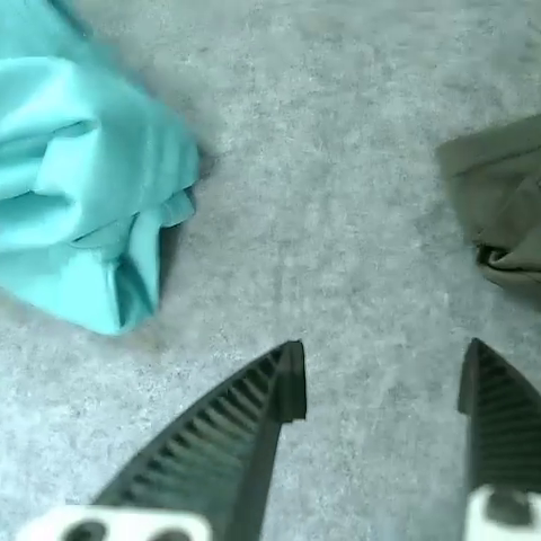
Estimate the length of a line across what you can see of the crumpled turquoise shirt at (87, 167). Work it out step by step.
Physical size: about 14.8 cm
Opposite edges: (87, 34), (87, 327)
Size in the image = 327 - 34 = 293 px
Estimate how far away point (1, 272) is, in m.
0.273
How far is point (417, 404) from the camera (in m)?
0.265
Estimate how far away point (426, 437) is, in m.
0.264
